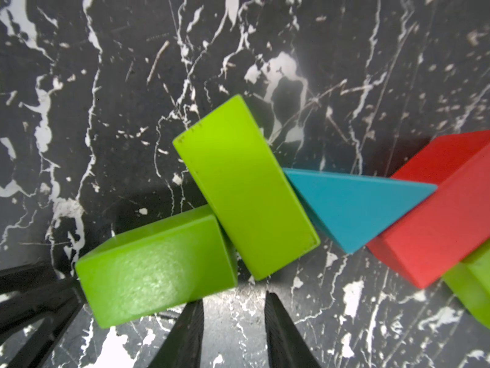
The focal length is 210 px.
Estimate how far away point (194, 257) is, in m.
0.081
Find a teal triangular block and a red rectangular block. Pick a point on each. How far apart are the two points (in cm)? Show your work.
Teal triangular block: at (353, 207), depth ~ 7.8 cm
Red rectangular block: at (464, 207), depth ~ 7.9 cm
Offset across the image ~ 4.3 cm
Depth offset = 7.9 - 7.8 = 0.1 cm
Total distance = sqrt(offset across the image**2 + depth offset**2) = sqrt(4.3**2 + 0.1**2) = 4.3 cm
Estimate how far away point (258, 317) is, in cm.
11.7
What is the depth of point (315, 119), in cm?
10.4
